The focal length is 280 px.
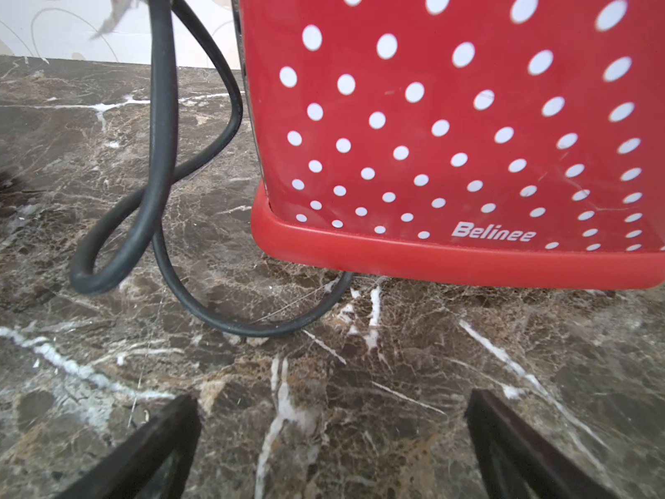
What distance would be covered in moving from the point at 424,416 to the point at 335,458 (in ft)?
0.163

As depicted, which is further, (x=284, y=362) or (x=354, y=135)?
(x=284, y=362)

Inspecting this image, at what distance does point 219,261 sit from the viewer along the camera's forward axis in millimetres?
190

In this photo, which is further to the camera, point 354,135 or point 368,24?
point 354,135

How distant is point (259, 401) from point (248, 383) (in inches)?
0.43

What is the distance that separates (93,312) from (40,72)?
327mm

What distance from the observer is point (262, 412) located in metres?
0.143

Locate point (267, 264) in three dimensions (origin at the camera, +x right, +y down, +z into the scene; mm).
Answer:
(-44, 10, 191)

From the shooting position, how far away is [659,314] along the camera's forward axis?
18.3 centimetres

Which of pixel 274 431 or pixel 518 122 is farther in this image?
pixel 274 431

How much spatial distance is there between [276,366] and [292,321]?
0.081ft

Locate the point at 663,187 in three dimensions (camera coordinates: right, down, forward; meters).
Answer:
(0.145, -0.025, 0.121)

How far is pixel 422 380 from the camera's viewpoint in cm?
15.5

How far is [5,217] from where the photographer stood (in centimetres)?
20.3

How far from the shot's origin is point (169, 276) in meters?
0.162

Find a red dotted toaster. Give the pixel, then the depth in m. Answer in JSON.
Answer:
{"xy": [475, 129], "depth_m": 0.105}

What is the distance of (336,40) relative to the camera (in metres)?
0.089

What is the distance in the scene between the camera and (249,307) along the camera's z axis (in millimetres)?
173
